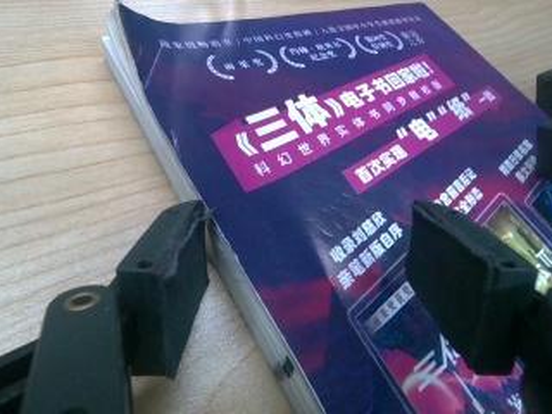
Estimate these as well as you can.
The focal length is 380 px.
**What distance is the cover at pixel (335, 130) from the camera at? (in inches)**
The cover at pixel (335, 130) sits about 5.5 in away.

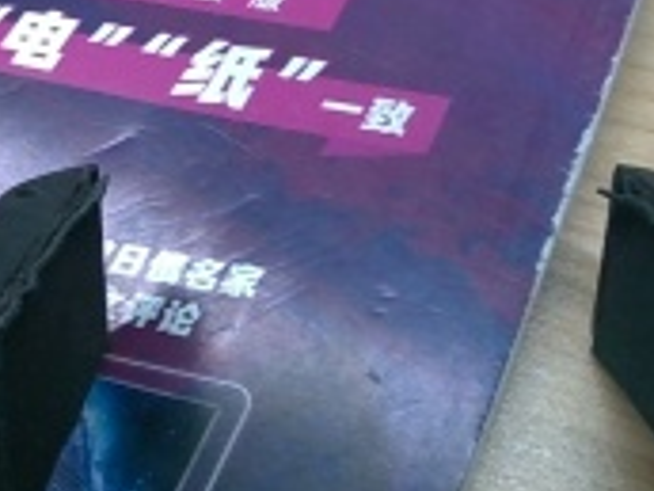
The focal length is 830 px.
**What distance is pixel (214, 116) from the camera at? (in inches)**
Pixel (214, 116) sits about 4.7 in away.

